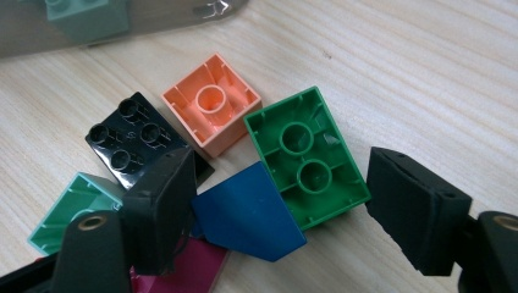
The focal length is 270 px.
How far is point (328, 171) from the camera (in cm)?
10.2
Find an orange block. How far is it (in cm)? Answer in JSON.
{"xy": [210, 104], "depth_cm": 12.2}
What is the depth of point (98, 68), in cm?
15.0
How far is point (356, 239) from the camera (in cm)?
11.5
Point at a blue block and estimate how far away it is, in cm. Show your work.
Location: (247, 214)
Edge pixels: (212, 242), (282, 201)
Size in the image = sqrt((282 - 212)^2 + (242 - 201)^2) = 81 px
Real size: about 2.8 cm
Distance from the camera = focal length * real size / size in the image = 270 * 2.8 / 81 = 9.3 cm
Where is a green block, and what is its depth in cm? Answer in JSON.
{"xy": [304, 159], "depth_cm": 11.1}
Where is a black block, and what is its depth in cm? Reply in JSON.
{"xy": [131, 138], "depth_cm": 11.4}
